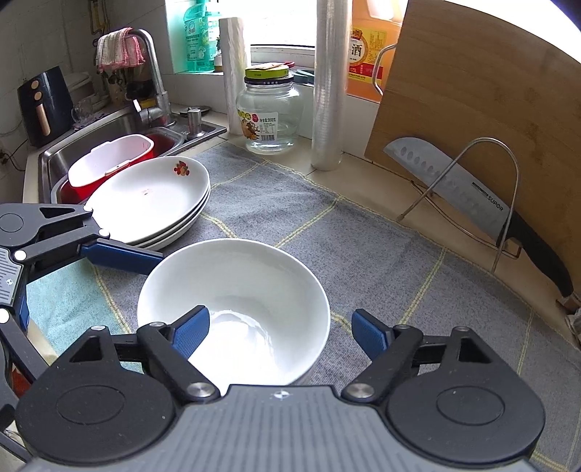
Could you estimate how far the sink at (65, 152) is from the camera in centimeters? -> 68.7
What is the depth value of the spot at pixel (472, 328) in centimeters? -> 21.8
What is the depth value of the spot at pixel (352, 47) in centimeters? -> 32.5
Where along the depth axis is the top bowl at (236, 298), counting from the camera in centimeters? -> 17.0
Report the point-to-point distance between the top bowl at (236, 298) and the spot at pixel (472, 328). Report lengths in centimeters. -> 23.5
